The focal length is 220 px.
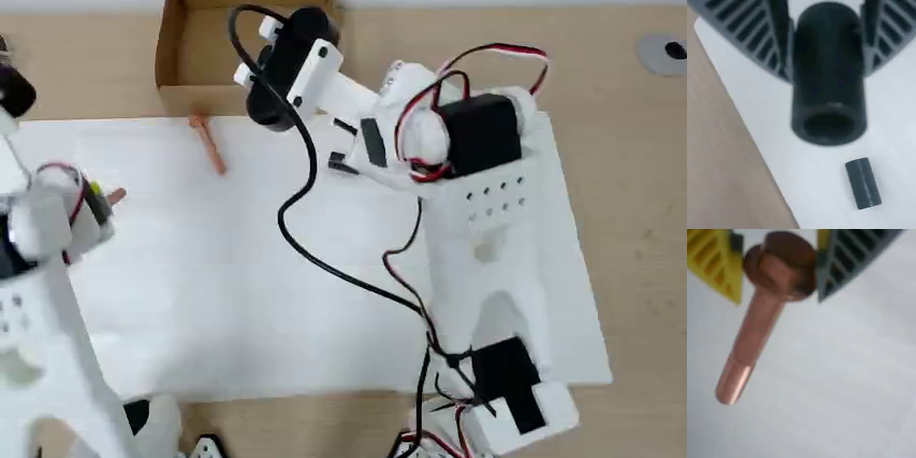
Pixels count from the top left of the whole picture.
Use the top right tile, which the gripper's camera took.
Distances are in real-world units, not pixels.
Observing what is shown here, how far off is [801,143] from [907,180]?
17.1cm

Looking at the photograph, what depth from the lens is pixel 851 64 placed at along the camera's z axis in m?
0.109

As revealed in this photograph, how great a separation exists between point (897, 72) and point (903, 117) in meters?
0.071

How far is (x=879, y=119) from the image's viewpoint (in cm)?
34.1

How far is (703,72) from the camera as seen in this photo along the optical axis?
29.1 cm

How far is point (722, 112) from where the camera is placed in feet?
0.980

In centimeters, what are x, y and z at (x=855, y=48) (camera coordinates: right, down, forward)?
(2.9, -3.5, 11.4)

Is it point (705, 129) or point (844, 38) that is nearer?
point (844, 38)

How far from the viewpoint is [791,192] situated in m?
0.327

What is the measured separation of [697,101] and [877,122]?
0.263m

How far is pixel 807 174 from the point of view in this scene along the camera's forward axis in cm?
33.6

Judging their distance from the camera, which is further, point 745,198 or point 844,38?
point 745,198

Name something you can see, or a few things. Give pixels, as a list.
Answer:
- spare sleeve (862,183)
- black sleeve (828,95)

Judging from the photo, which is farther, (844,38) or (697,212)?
(697,212)

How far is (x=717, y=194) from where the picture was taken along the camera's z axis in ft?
0.972

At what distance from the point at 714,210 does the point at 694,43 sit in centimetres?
22.3

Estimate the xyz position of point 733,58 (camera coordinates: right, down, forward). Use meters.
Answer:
(-0.095, -0.078, 0.305)

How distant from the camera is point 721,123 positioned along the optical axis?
29.8 cm
